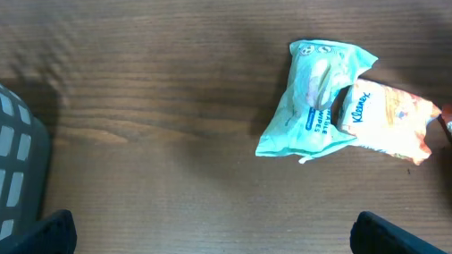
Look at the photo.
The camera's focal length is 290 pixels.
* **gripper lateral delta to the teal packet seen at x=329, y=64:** 4 inches right
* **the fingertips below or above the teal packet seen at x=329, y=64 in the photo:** below
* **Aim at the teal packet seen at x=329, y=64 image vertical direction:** up
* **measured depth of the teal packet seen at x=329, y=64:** 9 inches
